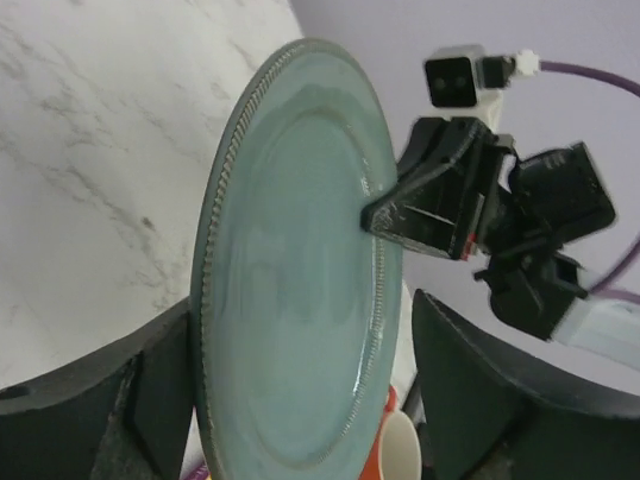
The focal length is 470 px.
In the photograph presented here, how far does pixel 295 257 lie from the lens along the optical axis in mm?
205

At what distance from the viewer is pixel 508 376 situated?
81 millimetres

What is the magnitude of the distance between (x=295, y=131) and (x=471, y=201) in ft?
0.565

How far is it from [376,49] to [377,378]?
1.868 ft

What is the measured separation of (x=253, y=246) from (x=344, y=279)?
97mm

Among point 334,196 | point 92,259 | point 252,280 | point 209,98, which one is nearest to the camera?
point 252,280

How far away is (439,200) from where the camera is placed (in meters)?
0.324

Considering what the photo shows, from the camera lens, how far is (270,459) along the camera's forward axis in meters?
0.175

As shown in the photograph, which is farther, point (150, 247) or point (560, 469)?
point (150, 247)

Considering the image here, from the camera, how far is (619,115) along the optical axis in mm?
614

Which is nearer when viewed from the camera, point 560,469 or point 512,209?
point 560,469

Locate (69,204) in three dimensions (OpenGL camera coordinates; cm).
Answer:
(-17.7, 2.5, -32.6)

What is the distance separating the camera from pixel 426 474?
1.928 feet

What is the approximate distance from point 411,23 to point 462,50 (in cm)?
37.9

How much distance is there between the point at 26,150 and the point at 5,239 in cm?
6.5

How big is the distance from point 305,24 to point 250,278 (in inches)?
26.48

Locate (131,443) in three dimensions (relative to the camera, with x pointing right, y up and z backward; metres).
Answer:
(-0.036, -0.039, -0.087)

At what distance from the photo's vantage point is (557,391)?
2.76 inches

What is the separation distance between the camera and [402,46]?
0.693m

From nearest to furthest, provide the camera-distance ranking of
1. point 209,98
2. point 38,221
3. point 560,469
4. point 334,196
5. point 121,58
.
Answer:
point 560,469 → point 334,196 → point 38,221 → point 121,58 → point 209,98

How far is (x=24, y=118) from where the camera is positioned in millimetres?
314

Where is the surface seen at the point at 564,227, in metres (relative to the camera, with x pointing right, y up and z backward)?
(0.194, 0.010, -0.370)

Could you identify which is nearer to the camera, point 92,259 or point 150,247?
point 92,259
